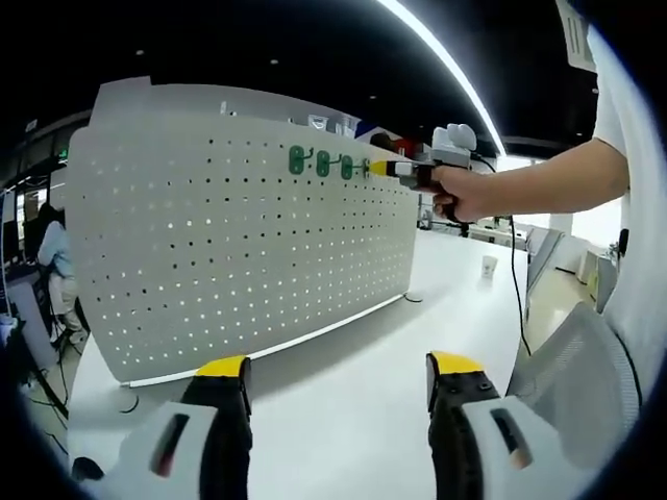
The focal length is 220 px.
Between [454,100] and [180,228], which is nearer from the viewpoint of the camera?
[180,228]

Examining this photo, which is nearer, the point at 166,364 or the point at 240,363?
the point at 240,363

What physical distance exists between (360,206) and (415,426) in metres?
0.378

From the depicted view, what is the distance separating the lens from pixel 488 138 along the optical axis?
371.9cm

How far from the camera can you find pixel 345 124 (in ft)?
8.833

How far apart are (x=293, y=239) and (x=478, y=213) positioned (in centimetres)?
28.7

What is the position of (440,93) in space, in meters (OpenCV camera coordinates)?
(1.595, -2.501, 2.447)

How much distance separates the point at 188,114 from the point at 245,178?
125mm

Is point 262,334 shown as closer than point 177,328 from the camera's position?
No

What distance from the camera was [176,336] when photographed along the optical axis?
0.235 meters

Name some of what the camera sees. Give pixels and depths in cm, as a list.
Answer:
- white pegboard mounting plate [240,229]: 27.5 cm
- paper cup [487,268]: 76.2 cm

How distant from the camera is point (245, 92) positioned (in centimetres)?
214.0

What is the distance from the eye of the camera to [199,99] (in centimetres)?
179.0

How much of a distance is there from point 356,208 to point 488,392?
0.378m

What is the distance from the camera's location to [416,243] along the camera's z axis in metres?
1.381

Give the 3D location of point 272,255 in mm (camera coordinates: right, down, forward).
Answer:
(-96, 1, 317)

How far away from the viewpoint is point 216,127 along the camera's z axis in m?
0.215

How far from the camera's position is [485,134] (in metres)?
3.603
